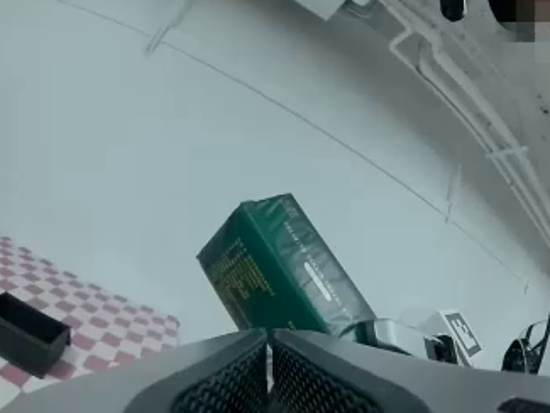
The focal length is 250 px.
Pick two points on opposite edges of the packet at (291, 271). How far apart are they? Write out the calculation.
Real size ≈ 9.1 cm
Edge pixels: (230, 314), (326, 247)
Apparent size = √((326 − 230)² + (314 − 247)²) = 117 px
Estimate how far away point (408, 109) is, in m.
1.878
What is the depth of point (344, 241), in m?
1.563
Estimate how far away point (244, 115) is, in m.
1.429
